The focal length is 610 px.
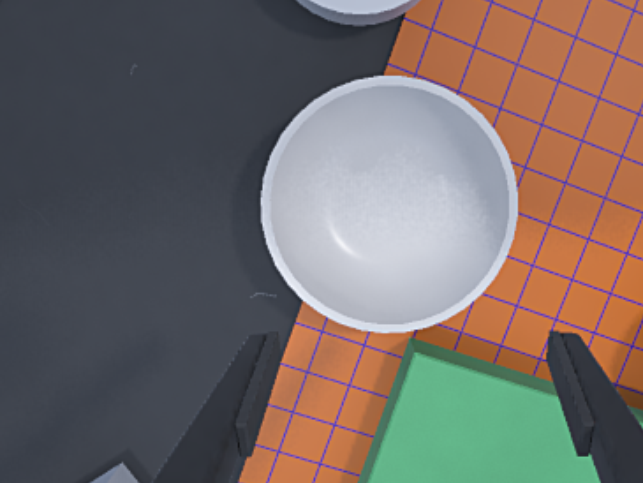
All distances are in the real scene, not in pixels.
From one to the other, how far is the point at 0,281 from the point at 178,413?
8.3 centimetres

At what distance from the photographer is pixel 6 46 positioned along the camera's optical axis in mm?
237

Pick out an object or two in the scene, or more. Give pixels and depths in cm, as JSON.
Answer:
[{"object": "bowl", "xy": [390, 203], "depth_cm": 23.1}]

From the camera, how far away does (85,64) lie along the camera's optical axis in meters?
0.236

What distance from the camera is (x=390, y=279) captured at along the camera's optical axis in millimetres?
232

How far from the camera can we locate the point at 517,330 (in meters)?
0.240

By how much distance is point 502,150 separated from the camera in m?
0.203

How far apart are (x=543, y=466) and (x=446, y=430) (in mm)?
41

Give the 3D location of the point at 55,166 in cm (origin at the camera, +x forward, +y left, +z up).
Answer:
(24.2, 9.7, 2.8)

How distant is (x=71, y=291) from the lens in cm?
24.9

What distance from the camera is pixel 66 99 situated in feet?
0.782

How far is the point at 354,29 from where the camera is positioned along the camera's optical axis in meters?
0.229

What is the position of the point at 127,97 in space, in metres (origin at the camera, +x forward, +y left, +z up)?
(0.237, 0.070, 0.053)
